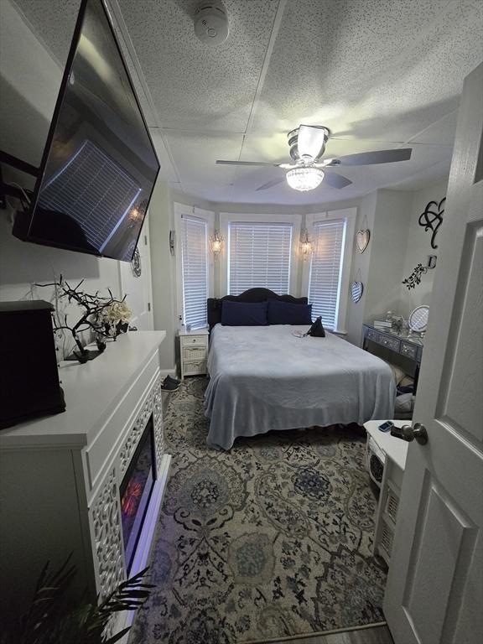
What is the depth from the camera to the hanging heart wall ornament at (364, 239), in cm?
355.9
